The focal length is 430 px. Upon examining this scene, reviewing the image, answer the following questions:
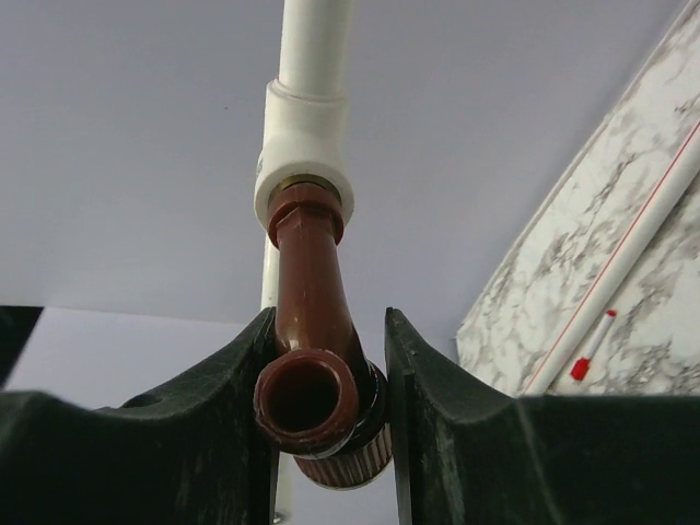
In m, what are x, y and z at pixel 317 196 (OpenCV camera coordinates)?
(-0.011, -0.022, 0.138)

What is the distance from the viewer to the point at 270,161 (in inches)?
5.77

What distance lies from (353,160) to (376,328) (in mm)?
502

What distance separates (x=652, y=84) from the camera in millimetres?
484

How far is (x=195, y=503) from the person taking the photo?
66 mm

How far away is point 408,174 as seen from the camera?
65.9 centimetres

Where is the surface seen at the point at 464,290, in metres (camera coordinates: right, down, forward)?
(0.231, 0.052, 0.894)

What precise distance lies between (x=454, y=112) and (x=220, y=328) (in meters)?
0.683

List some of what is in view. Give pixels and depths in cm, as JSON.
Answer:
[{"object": "brown faucet", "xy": [312, 328], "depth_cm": 10.6}, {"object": "white fitting", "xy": [304, 141], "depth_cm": 14.6}]

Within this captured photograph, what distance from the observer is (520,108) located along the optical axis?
56.7 centimetres

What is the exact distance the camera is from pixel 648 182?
0.475 metres

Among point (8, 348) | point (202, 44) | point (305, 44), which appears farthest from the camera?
point (8, 348)

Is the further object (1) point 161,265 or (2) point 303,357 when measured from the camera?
(1) point 161,265

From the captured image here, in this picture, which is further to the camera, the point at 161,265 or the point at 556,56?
the point at 161,265

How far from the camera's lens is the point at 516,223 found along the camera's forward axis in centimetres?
73.6

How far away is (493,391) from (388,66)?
1.706 ft

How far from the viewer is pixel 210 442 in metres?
0.067

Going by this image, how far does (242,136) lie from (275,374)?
1.796ft
